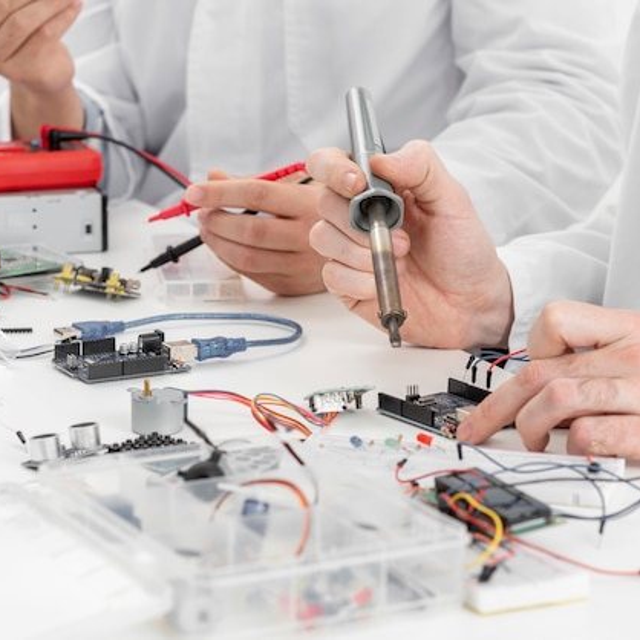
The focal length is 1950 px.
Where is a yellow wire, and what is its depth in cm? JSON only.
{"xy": [492, 518], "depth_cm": 102.8}
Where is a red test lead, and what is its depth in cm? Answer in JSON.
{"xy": [190, 207], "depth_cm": 159.2}
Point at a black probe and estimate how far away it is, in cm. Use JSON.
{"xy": [173, 253], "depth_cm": 159.3}
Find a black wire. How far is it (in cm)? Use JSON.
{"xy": [584, 476], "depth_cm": 110.5}
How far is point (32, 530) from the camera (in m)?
1.025
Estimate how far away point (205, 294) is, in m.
1.547
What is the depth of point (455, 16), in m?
1.873
